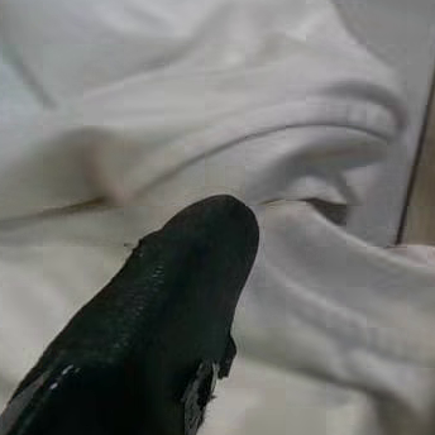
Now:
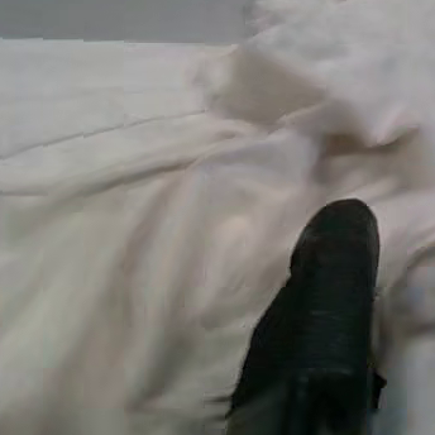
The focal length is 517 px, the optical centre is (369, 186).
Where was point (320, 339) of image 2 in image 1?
on the gripper
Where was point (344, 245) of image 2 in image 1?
on the gripper
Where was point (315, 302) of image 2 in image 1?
on the gripper
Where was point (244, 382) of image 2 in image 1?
on the gripper
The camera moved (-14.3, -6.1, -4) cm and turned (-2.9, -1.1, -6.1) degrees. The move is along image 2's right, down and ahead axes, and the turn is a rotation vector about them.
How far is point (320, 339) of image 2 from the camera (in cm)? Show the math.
Same point in image 1: it moves with the camera, so can't triangulate
Depth by eye ≈ 6.2 cm
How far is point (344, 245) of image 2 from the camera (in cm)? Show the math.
Same point in image 1: it moves with the camera, so can't triangulate
Depth by eye ≈ 7.8 cm
